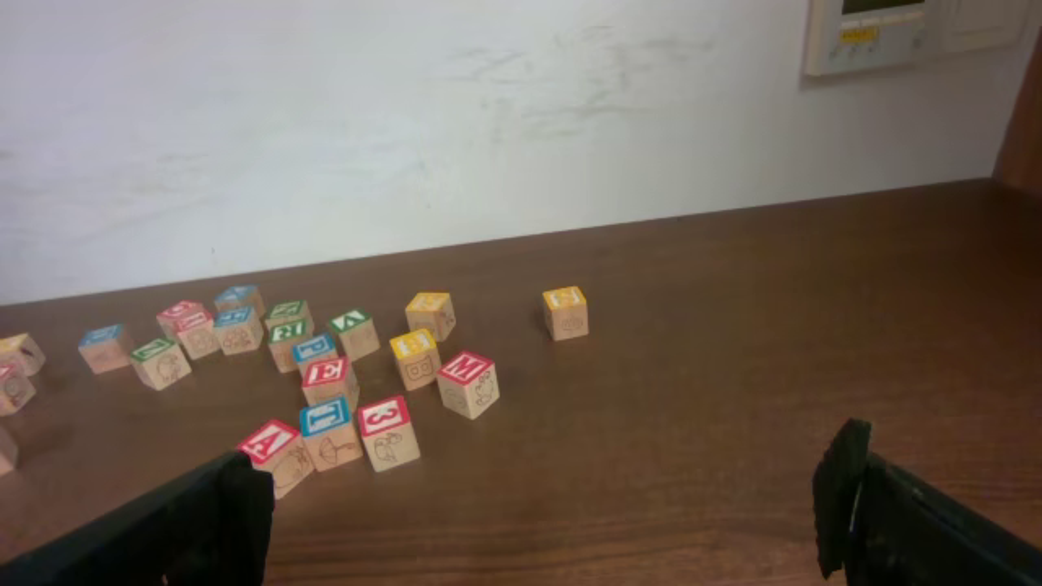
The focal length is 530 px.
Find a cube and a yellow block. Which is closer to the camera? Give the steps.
Cube: at (331, 438), depth ≈ 33.0 cm
Yellow block: at (411, 344), depth ≈ 40.1 cm
Comparison: 33.0 < 40.1
Answer: cube
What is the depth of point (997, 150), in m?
0.610
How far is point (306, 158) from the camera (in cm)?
57.6
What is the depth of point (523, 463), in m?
0.325
